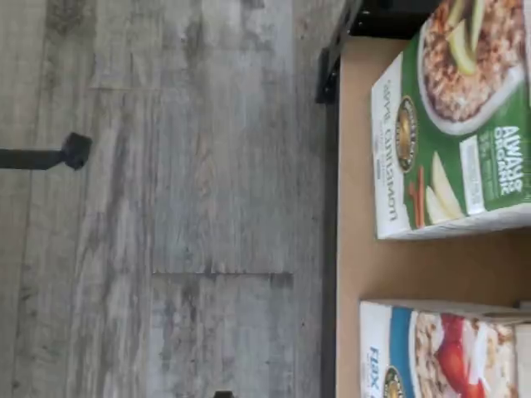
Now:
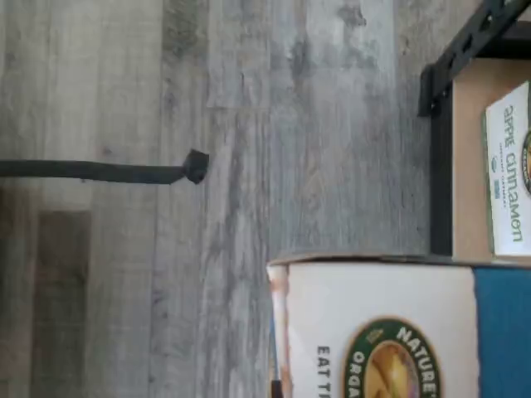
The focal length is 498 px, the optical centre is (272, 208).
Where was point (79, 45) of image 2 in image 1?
out of view
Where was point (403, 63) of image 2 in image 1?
[301, 48]
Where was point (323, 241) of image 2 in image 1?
[213, 232]
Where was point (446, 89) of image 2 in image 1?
[335, 67]
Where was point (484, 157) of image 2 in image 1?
[370, 139]
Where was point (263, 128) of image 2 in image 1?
[152, 111]
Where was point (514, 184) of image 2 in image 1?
[390, 161]
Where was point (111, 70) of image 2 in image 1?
out of view
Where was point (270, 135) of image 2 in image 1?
[159, 119]
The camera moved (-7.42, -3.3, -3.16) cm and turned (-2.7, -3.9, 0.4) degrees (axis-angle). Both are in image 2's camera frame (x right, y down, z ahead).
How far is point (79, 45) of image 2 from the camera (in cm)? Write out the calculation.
Match in image 1: out of view, so can't triangulate
Depth: about 53.9 cm
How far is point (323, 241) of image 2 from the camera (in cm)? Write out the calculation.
Match in image 1: (213, 232)
Lens distortion: small
With the camera's turn undone = (213, 232) rotated by (2.7, 3.9, -0.4) degrees = (247, 209)
Disparity in x = 247 - 323 = -76 px
Pixels from centre = 247 - 272 = -25 px
Depth = (focal length * move right - pixels from centre * move ahead) / disparity = (498 * (-7.42) - (-25) * (-3.16)) / (-76) = (-3695.16 - 79) / (-76) = -3774.16 / (-76) = 49.7 cm
